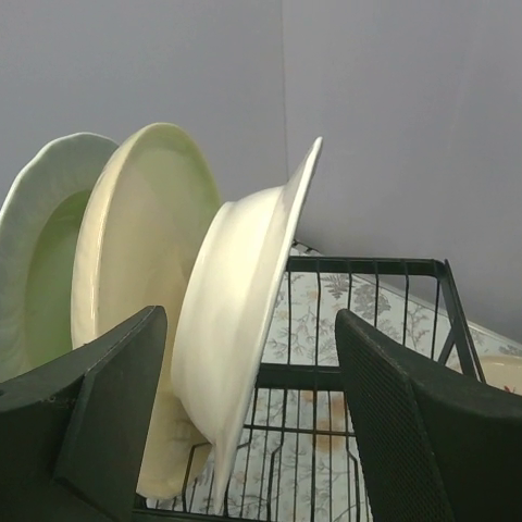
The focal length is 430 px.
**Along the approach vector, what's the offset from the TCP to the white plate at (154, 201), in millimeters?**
84

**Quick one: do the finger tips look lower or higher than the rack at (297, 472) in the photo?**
higher

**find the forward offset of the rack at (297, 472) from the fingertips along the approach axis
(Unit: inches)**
1.6

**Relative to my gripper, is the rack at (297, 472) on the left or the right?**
right

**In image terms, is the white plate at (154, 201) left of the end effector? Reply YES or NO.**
YES

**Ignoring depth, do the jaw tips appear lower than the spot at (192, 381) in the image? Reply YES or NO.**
NO

